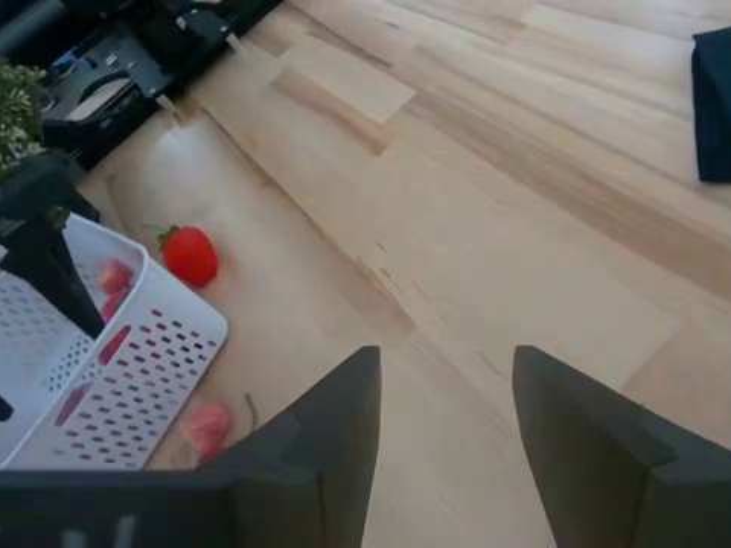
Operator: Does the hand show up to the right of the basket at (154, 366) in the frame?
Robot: Yes.
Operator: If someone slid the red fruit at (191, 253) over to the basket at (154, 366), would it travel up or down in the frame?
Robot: down
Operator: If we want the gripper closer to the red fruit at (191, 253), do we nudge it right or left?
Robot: left
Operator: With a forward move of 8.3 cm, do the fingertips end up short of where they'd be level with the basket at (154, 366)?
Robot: Yes.
